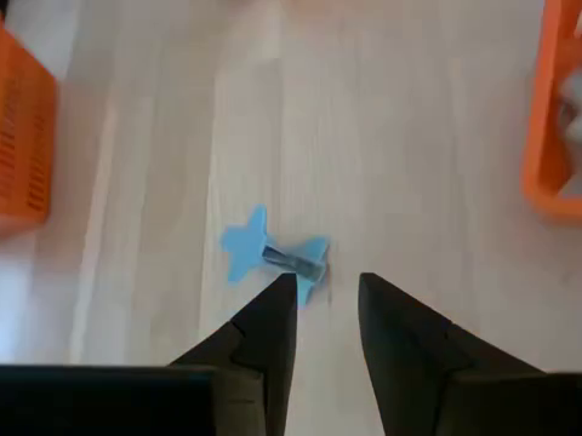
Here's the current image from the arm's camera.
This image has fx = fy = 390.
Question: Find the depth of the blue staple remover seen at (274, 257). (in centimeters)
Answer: about 21.0 centimeters

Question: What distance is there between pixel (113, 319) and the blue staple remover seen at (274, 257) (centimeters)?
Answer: about 11.0 centimeters

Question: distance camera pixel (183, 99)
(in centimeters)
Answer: about 26.4 centimeters

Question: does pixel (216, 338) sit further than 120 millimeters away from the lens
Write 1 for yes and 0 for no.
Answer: 0

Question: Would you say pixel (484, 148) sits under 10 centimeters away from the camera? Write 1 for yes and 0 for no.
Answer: 0

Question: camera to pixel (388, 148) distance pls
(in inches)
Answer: about 8.1 inches

